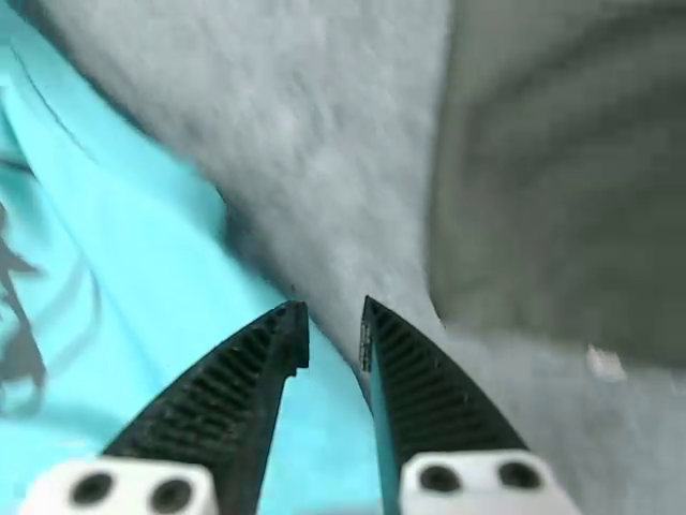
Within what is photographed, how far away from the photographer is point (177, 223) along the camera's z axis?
0.197 meters

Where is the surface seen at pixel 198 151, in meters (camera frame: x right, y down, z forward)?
(-0.061, -0.044, 0.216)

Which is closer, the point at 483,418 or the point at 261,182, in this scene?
the point at 483,418

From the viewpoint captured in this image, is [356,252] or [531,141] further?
[356,252]

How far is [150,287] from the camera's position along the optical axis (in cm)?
20.3

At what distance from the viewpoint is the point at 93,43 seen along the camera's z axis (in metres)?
0.208

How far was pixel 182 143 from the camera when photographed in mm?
215

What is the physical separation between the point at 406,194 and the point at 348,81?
56 millimetres

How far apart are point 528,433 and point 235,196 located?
18.4 centimetres

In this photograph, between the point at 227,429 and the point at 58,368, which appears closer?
the point at 227,429

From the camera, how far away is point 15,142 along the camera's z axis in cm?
20.8

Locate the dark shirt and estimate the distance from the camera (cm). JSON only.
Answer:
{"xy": [568, 171], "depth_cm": 19.9}

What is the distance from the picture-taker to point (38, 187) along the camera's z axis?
0.704 ft

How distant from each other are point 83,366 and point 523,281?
0.205 meters

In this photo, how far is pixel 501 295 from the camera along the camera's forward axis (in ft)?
0.672

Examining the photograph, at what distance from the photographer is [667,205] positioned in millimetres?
206

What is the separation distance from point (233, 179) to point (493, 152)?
0.112 m

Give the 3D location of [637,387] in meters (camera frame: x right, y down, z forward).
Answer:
(0.148, 0.067, 0.240)
